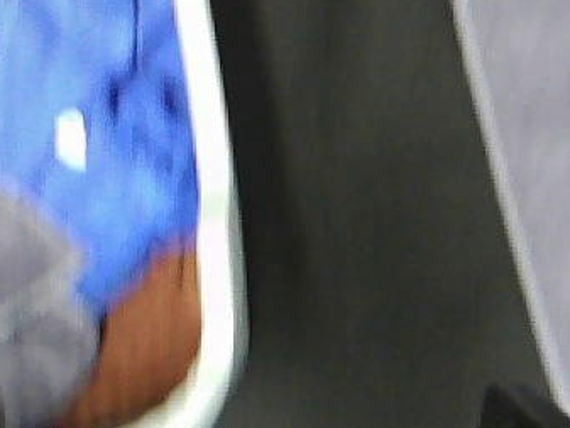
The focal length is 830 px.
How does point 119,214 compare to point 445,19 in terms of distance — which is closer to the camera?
point 119,214

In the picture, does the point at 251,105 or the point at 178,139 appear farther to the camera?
the point at 251,105

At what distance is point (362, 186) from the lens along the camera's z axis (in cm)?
45.3

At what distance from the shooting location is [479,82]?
1.514 ft

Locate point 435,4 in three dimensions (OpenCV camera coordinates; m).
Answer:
(0.083, -0.116, 0.472)

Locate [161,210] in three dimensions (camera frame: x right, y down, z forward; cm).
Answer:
(-5.6, -0.2, 37.4)

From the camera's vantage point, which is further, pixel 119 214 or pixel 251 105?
pixel 251 105

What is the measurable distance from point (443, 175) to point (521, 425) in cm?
35.4

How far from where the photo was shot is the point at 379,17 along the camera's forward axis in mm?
473

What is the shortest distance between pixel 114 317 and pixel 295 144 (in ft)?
0.47

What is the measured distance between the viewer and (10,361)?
37.3cm

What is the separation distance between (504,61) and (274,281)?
17.2cm

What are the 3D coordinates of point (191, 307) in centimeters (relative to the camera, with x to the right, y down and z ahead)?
(-4.2, 4.2, 37.7)

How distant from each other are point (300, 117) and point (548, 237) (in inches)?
5.71

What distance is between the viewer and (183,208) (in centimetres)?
37.4

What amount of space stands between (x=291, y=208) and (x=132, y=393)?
13.5 cm

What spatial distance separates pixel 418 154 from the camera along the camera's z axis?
0.46 meters

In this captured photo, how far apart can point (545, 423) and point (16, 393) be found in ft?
1.03

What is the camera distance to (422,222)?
447 millimetres

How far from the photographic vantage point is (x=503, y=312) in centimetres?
43.5

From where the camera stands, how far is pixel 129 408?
376 mm
